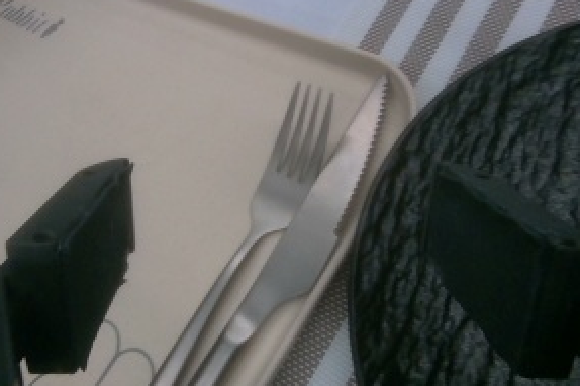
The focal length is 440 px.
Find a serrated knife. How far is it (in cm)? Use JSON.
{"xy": [296, 261], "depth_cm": 17.4}
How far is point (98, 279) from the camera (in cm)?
7.8
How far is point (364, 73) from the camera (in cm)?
19.9
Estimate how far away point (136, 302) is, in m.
0.196
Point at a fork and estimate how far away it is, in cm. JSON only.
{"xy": [296, 160], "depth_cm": 19.6}
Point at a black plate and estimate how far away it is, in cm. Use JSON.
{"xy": [548, 120], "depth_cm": 15.5}
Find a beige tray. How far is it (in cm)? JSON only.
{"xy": [67, 69], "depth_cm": 27.8}
